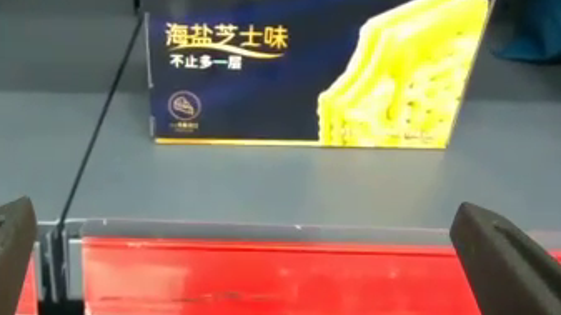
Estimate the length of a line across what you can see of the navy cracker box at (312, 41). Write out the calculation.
Real size ≈ 17.5 cm
Endpoints: (147, 41), (478, 41)
Apparent size = 478 - 147 = 331 px
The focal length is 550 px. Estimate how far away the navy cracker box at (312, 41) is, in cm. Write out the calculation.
Distance = focal length · real size / apparent size = 550 · 17.5 / 331 = 29.1 cm
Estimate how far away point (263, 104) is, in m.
0.313
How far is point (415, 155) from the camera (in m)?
0.320
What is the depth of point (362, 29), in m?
0.288
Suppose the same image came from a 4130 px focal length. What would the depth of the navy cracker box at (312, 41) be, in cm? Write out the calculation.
Distance = focal length · real size / apparent size = 4130 · 17.5 / 331 = 218.4 cm
